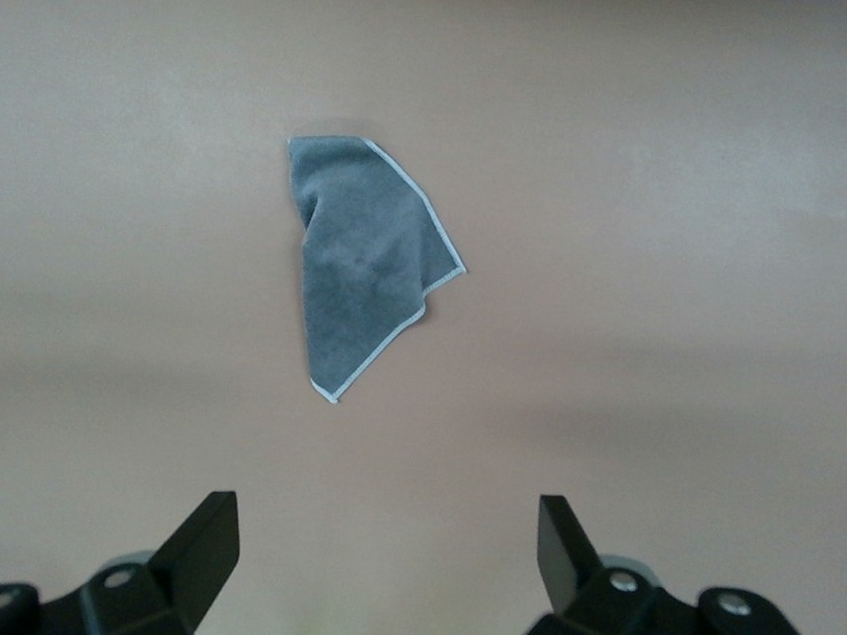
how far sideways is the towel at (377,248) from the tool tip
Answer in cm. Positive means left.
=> +3.8
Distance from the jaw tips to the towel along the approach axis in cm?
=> 39.7
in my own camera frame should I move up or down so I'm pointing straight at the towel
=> up
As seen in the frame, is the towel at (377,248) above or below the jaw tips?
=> above
